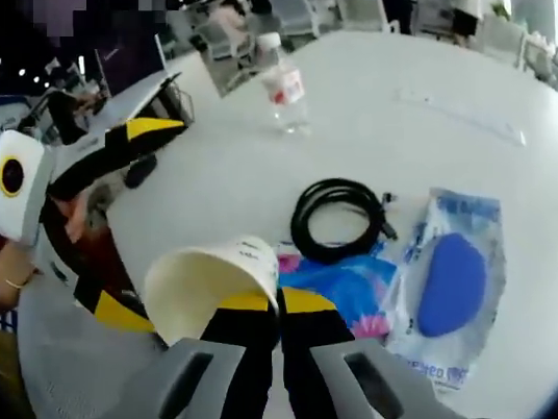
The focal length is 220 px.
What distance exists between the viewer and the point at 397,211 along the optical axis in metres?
0.236

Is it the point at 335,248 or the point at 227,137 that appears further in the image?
the point at 227,137

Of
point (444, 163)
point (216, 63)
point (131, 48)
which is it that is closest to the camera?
point (444, 163)

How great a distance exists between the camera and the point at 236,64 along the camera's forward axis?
2.249 meters

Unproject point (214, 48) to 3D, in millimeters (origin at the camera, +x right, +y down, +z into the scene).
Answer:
(-755, -1871, 2007)

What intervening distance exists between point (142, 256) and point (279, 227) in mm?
237

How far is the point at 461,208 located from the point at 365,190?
0.123m

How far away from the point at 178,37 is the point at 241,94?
179.75 inches

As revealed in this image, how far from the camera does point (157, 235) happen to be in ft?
1.075

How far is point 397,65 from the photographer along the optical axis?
17.20 inches

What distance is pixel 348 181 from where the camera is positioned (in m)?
0.266

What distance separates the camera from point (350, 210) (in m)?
0.256

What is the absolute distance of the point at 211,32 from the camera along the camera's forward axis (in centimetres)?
181.8

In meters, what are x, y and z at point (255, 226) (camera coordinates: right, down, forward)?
(-0.030, 0.022, 0.283)

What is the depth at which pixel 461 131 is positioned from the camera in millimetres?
262

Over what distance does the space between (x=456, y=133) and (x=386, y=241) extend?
243mm

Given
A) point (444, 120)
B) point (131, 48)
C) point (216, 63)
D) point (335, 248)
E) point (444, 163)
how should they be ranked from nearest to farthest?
point (335, 248), point (444, 163), point (444, 120), point (131, 48), point (216, 63)

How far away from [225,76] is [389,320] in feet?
9.677

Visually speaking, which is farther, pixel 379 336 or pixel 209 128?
pixel 209 128

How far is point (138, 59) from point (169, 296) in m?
0.653

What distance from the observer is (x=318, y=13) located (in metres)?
1.578

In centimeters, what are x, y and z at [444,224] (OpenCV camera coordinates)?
(18.2, 2.1, 19.4)

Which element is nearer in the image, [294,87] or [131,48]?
[294,87]
